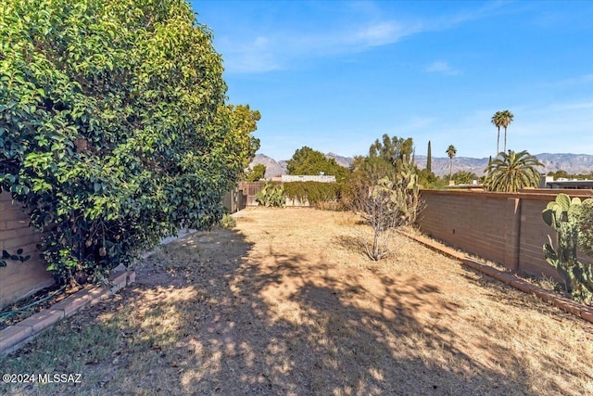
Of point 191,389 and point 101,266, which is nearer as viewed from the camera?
point 191,389

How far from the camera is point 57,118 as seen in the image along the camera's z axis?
9.11ft

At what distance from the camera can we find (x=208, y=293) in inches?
190

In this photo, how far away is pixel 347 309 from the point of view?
4.25 m

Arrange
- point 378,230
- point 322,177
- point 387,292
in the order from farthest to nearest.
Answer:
1. point 322,177
2. point 378,230
3. point 387,292

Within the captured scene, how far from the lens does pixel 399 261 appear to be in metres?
7.05

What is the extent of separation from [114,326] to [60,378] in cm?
100

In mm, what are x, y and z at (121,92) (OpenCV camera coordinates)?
(-1952, -1181, 3486)

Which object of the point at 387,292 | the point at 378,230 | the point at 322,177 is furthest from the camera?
the point at 322,177

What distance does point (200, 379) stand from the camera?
2.64 meters

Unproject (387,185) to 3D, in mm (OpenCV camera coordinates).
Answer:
(3198, -422, 10930)

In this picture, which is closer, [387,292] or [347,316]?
[347,316]

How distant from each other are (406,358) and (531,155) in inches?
423

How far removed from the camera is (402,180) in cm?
1185

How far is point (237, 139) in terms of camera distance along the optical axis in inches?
210

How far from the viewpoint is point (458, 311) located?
425 cm

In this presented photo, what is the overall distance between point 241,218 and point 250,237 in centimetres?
551

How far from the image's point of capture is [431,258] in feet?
24.5

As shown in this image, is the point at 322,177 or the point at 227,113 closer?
the point at 227,113

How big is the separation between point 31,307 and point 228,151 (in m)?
3.20

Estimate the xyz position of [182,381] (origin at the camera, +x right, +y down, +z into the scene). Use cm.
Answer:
(-96, 153, 260)

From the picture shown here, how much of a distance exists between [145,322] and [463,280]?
17.3 feet

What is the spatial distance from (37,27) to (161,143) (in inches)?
55.9
